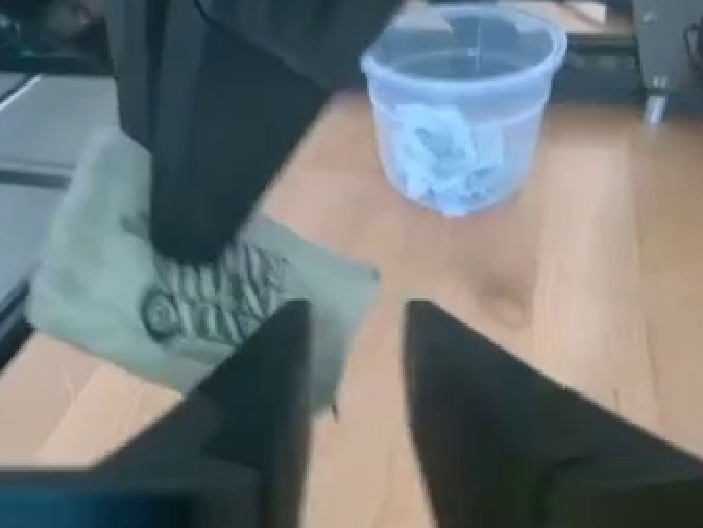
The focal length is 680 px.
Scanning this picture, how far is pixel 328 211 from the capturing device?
39.3 cm

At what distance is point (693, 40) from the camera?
46.5 centimetres

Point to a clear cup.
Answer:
(462, 94)

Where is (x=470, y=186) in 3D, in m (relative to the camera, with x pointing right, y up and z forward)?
(0.063, 0.041, 0.366)

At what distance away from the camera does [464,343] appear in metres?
0.09

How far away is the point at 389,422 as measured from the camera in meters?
0.28

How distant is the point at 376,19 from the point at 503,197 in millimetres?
275

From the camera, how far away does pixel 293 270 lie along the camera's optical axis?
12.2 cm

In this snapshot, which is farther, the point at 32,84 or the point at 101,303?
the point at 32,84

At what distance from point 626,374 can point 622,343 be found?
0.02 metres

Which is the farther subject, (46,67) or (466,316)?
(46,67)

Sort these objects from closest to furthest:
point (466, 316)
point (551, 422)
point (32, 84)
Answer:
point (551, 422)
point (466, 316)
point (32, 84)

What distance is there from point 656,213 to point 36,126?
2.19m

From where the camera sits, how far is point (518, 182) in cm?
38.1

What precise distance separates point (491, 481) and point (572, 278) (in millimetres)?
275

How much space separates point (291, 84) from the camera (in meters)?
0.11

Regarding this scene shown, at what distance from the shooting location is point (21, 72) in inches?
23.50

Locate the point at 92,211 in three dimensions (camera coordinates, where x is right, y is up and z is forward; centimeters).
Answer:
(-4.2, 0.8, 10.6)
